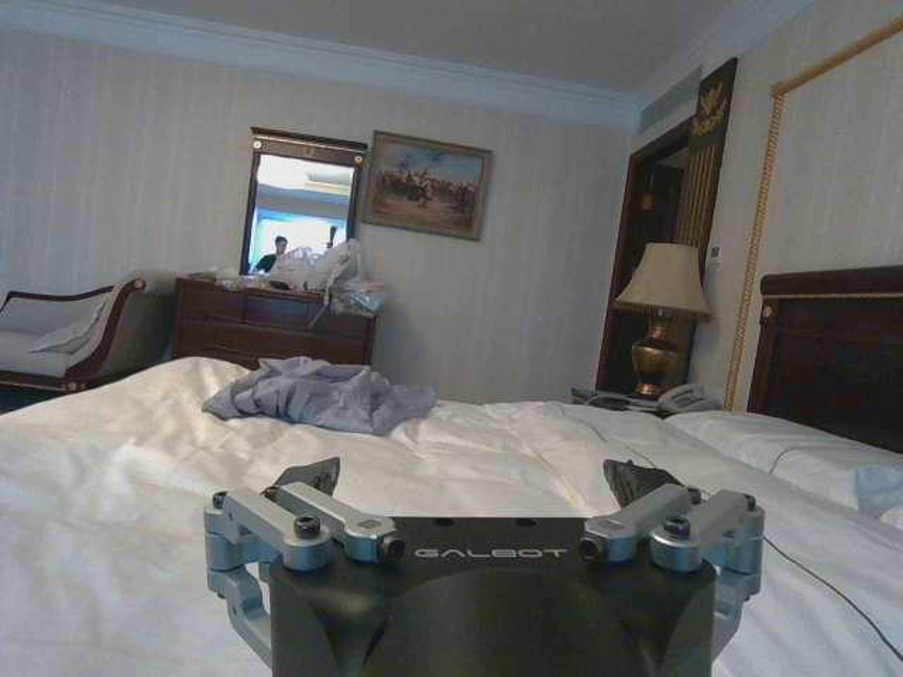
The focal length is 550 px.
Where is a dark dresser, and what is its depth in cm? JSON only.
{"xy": [246, 325], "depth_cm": 322.3}
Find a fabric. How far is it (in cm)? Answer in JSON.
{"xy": [349, 398], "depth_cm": 131.6}
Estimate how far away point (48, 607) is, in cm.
46.3
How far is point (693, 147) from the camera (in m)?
2.887
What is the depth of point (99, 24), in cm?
349.1
